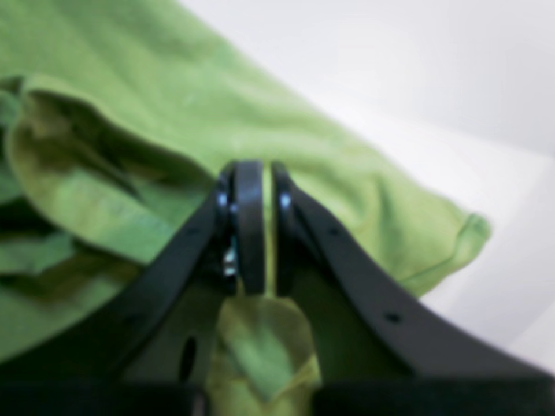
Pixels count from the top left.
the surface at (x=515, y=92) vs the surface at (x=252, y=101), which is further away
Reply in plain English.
I think the surface at (x=515, y=92).
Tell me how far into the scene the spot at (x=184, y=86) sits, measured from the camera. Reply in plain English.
Around 0.129 metres.
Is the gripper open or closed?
The gripper looks nearly closed, with only a narrow gap between its fingertips.
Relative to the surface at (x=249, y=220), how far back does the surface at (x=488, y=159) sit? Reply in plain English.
It's 0.116 metres farther away.
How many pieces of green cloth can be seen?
One
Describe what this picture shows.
A blurry close-up shows dark gripper fingers over a crumpled green cloth lying on a plain white surface.
